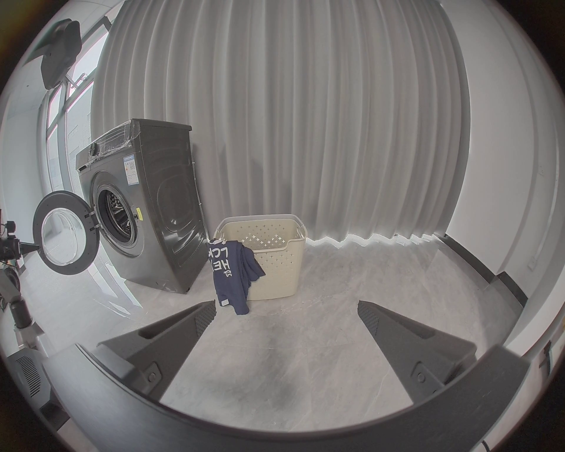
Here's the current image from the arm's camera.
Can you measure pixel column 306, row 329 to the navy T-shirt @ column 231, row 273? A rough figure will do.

Around 396 millimetres.

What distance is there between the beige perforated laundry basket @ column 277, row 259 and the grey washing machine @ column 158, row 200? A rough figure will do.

Somewhere around 549 millimetres.

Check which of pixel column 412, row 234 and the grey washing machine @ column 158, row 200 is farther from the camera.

That's pixel column 412, row 234.

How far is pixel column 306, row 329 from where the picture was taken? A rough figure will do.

Close to 571 millimetres.

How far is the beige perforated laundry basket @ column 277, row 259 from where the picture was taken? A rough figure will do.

598 millimetres.

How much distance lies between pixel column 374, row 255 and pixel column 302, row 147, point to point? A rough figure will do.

It's about 909 millimetres.

